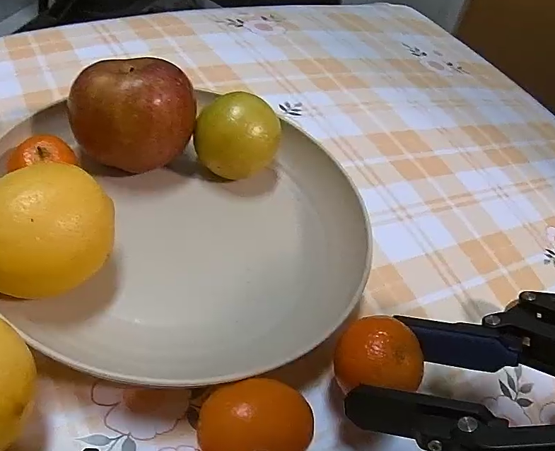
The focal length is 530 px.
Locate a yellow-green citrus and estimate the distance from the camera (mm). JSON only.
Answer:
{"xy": [237, 135], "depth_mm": 271}

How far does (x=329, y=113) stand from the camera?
0.38 metres

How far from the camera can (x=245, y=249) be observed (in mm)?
261

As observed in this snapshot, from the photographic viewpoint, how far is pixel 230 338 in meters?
0.22

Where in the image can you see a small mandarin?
(41, 153)

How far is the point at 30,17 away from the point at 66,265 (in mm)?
1499

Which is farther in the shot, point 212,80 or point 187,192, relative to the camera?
point 212,80

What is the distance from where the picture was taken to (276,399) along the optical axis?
0.18m

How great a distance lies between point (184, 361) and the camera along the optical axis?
20.6cm

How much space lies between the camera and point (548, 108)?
846 mm

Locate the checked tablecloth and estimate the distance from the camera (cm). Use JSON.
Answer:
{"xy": [467, 156], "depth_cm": 39.1}

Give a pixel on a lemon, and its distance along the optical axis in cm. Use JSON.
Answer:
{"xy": [39, 230], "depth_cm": 18.4}

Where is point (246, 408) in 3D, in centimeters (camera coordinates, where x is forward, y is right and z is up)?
(17.3, -1.0, -6.2)

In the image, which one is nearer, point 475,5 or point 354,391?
point 354,391

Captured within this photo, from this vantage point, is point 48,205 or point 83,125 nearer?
point 48,205

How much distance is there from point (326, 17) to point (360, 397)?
0.44 m

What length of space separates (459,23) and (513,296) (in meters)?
0.69

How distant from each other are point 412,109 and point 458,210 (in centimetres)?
11.5

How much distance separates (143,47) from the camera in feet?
1.30

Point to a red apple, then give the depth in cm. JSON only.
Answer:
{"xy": [133, 114], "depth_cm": 24.4}

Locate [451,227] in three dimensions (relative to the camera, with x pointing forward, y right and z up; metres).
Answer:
(0.322, 0.110, 0.002)

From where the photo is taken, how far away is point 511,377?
25.5 centimetres
